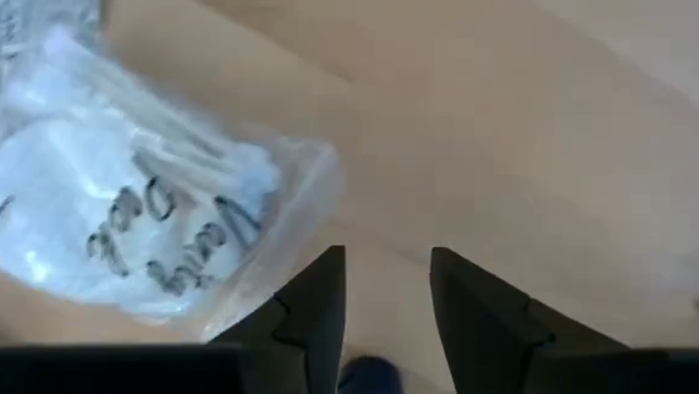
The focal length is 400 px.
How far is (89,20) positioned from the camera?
0.128 m

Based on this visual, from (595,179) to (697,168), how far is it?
0.034 meters

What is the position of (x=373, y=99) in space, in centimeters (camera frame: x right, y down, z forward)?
(0.8, -3.3, 13.3)

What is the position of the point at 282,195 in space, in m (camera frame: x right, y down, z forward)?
(-0.024, -0.001, 0.145)

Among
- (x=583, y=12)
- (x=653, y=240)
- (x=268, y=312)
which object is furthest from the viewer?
(x=653, y=240)

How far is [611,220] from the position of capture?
143mm

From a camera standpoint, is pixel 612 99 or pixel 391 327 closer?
pixel 612 99

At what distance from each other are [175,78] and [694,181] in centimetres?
18.3

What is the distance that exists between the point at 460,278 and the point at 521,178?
0.071m

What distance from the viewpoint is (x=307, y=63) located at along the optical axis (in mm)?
130

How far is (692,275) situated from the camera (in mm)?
148

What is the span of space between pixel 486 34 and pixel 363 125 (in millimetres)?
49

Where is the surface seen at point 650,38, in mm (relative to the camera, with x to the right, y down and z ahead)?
(95, -50, 123)

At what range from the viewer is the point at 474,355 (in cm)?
7.6

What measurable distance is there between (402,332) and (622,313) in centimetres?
8.8

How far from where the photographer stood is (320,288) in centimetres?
7.8

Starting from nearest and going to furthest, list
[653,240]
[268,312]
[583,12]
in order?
1. [268,312]
2. [583,12]
3. [653,240]

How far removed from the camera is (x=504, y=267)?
0.151m

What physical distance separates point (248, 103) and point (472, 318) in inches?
3.91

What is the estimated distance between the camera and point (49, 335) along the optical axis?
17.1 cm

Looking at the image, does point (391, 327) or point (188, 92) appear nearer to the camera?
point (188, 92)

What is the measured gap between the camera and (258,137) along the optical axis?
13.9cm
